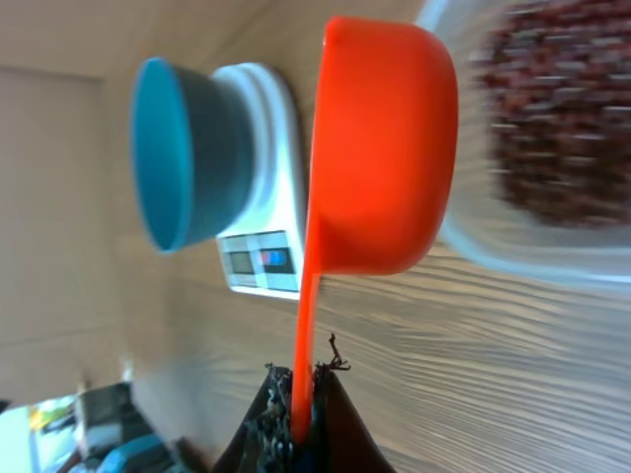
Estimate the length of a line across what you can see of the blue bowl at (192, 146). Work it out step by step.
Physical span ~ 13.5 cm
Opposite edges: (187, 70), (197, 242)
Span in pixels = sqrt((197 - 187)**2 + (242 - 70)**2) = 172 px
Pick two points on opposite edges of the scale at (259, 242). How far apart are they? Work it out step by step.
Physical span ~ 21.6 cm
Opposite edges: (255, 63), (263, 294)
Span in pixels = sqrt((263 - 255)**2 + (294 - 63)**2) = 231 px
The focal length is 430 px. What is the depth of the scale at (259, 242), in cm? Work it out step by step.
Distance from the camera = focal length * physical span / span in pixels = 430 * 21.6 / 231 = 40.2 cm
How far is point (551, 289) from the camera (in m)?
0.209
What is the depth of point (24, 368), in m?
0.958
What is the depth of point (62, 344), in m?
1.006
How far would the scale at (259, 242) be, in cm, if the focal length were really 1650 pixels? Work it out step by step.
Distance from the camera = focal length * physical span / span in pixels = 1650 * 21.6 / 231 = 154.3 cm
